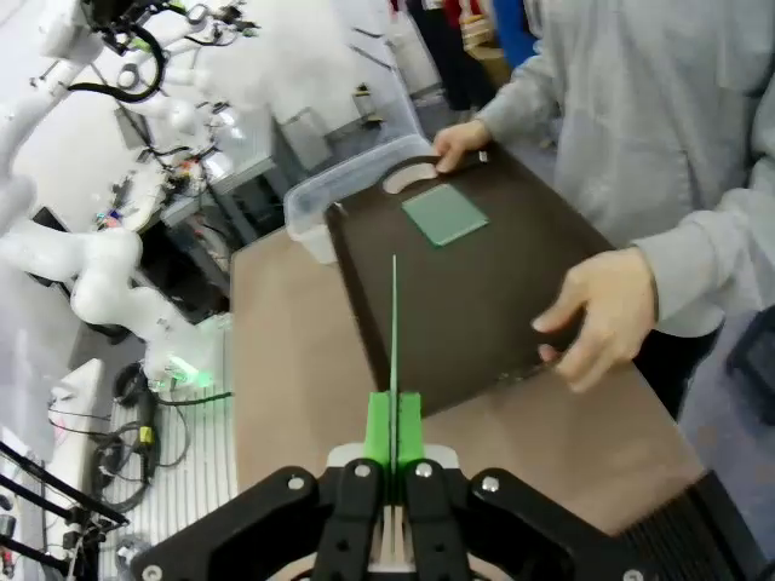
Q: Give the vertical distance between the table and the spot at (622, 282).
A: Measured up from the table, the spot at (622, 282) is at 0.234 metres.
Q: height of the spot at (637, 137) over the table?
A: Relative to the table, the height of the spot at (637, 137) is 0.276 metres.
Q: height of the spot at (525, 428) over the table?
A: Relative to the table, the height of the spot at (525, 428) is 0.000 metres.
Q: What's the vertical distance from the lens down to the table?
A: The camera is 0.515 metres above the table.
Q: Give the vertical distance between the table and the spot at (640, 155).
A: Measured up from the table, the spot at (640, 155) is at 0.255 metres.
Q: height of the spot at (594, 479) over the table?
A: The spot at (594, 479) is 0.000 metres above the table.
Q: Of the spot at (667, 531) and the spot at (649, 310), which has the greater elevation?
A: The one that's higher is the spot at (649, 310).
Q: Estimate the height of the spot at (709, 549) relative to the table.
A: Relative to the table, the height of the spot at (709, 549) is 0.017 metres.
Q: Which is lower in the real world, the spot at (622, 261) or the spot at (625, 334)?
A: Of the spot at (622, 261) and the spot at (625, 334), the spot at (625, 334) is lower.
